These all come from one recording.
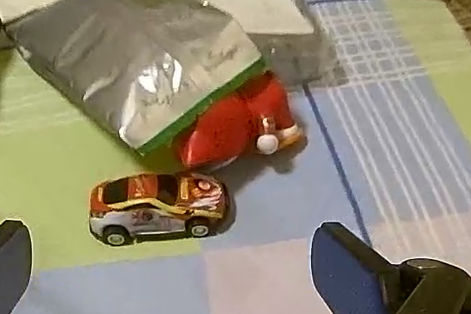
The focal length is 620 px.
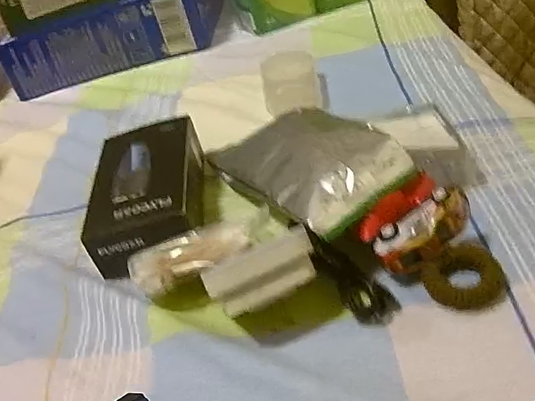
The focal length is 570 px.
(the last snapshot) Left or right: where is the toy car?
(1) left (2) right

2

